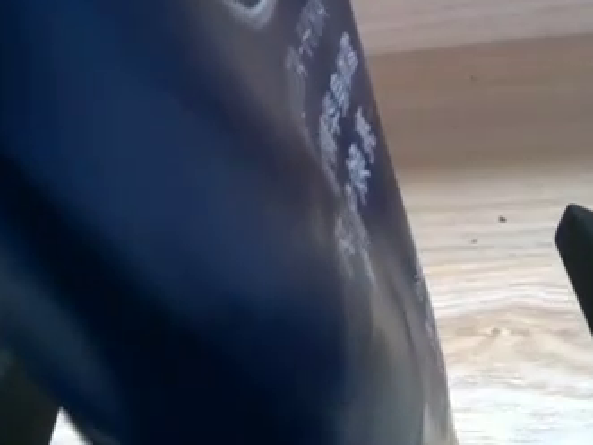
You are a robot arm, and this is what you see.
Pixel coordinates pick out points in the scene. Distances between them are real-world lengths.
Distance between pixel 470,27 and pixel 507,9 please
Roughly 0.9 in.

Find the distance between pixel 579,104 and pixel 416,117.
Roughly 3.1 in.

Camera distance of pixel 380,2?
Roughly 13.3 in.

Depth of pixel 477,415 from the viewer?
Roughly 7.0 in.

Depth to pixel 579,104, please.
Roughly 11.4 in.

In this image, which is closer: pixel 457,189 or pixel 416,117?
Pixel 457,189.

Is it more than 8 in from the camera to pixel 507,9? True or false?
True.

